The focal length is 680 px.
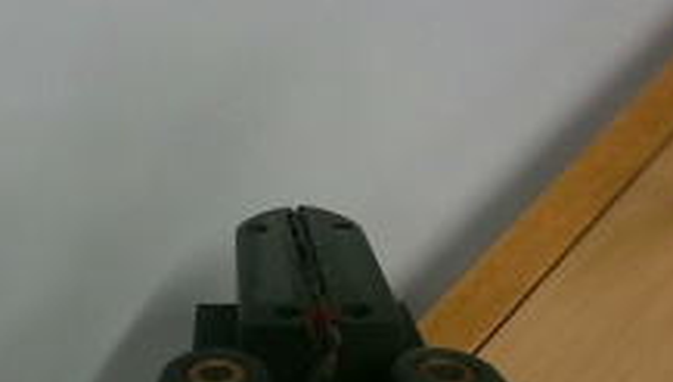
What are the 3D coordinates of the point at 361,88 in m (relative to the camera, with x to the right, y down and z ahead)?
(0.005, -0.022, 0.149)

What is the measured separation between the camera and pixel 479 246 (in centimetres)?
13.6

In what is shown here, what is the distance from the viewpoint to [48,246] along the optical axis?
120 millimetres

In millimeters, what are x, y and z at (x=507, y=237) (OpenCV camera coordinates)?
(30, 8, 125)

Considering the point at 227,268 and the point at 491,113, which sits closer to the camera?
the point at 227,268

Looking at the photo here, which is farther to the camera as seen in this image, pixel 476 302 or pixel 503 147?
pixel 503 147

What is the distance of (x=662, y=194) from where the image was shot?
0.452ft

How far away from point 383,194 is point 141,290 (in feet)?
0.168

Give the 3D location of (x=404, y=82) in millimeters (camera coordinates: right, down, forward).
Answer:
(14, -23, 152)

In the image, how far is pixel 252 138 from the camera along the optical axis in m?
0.139

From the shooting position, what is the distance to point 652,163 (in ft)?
0.455

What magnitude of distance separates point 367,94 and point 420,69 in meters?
0.014

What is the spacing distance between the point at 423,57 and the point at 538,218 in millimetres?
48

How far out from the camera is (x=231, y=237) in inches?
5.02

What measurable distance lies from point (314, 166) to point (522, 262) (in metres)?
0.043

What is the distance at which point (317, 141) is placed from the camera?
0.462 feet

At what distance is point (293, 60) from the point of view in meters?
0.150

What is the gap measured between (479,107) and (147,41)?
73 millimetres

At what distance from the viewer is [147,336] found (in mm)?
115

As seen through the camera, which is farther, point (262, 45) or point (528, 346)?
point (262, 45)

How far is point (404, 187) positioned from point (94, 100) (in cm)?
6.6
